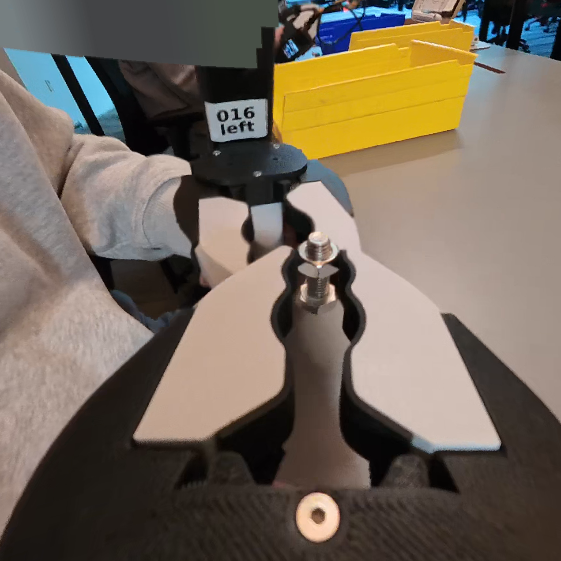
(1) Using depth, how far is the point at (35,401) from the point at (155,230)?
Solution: 0.167 m
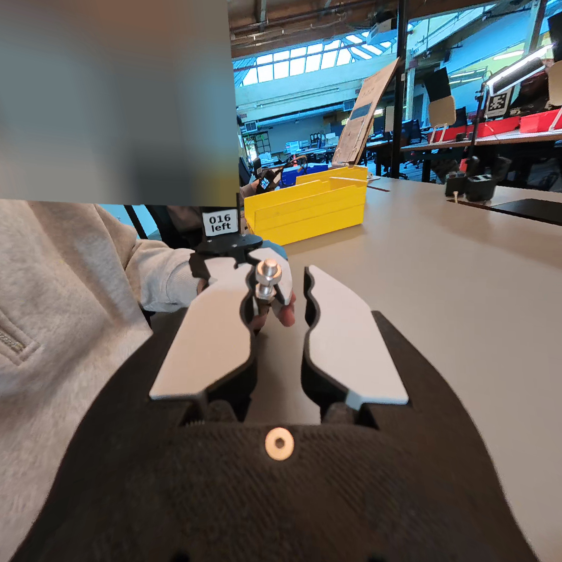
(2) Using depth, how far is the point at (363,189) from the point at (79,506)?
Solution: 0.625 m
